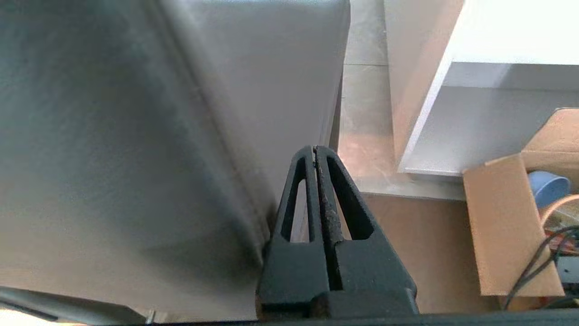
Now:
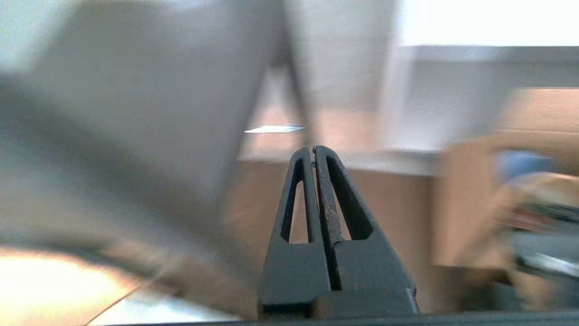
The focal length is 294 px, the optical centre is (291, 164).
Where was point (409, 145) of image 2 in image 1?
[427, 167]
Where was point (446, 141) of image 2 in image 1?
[463, 162]
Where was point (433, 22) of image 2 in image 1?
[473, 40]
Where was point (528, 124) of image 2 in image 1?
[551, 145]
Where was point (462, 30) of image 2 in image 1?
[505, 48]
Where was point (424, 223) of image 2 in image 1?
[444, 248]
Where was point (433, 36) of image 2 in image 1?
[475, 53]
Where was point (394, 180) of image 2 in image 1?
[408, 204]
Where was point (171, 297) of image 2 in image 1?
out of view
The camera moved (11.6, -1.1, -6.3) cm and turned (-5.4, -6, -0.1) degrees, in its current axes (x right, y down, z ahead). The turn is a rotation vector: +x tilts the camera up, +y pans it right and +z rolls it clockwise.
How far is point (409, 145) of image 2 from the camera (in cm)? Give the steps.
Match in image 1: (427, 167)
Lens distortion: small
Corrected for the turn = (427, 167) rotated by (5.4, 6, 0.1) degrees = (467, 139)
Parallax in x = 467 - 409 = 58 px
Pixels from centre = 467 - 291 = 176 px
Depth = (focal length × move right - pixels from centre × move ahead) / parallax = (294 × 11.6 - 176 × (-6.3)) / 58 = (3410.4 - (-1108.8)) / 58 = 4519.2 / 58 = 77.9 cm
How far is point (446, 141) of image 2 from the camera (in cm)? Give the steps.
Match in image 1: (463, 162)
Lens distortion: small
Corrected for the turn = (463, 162) rotated by (5.4, 6, 0.1) degrees = (508, 133)
Parallax in x = 508 - 446 = 62 px
Pixels from centre = 508 - 291 = 217 px
Depth = (focal length × move right - pixels from centre × move ahead) / parallax = (294 × 11.6 - 217 × (-6.3)) / 62 = (3410.4 - (-1367.1)) / 62 = 4777.5 / 62 = 77.1 cm
